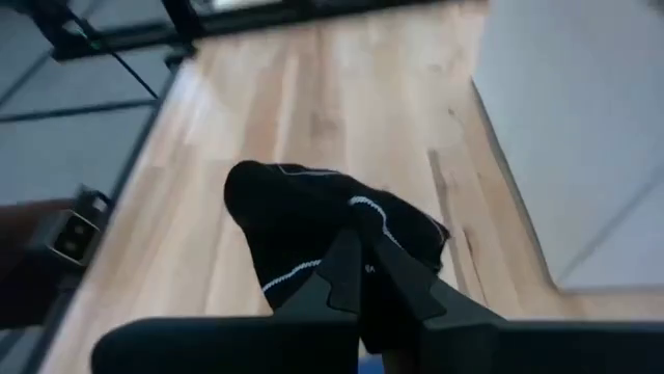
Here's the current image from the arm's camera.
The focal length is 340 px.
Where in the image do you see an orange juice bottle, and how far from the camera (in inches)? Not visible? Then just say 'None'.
None
